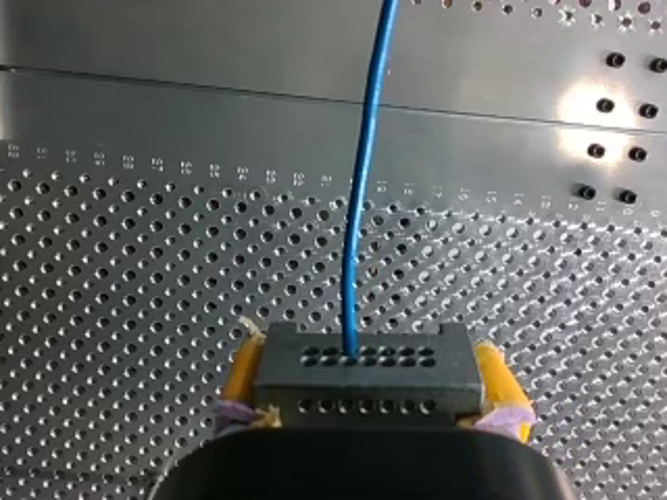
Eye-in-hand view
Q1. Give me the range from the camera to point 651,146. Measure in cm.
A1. 44

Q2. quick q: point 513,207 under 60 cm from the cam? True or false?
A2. True.

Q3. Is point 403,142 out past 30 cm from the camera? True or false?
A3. True.

